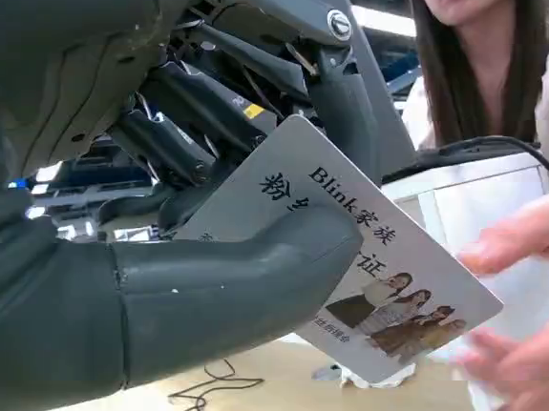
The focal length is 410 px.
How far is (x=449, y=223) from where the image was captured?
31.8cm

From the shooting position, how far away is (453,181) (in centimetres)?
32.3

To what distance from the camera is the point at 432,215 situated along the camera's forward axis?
0.320 metres

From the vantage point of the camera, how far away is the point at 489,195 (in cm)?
33.6

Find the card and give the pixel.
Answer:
[392, 289]

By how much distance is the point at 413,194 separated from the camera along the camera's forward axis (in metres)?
0.326
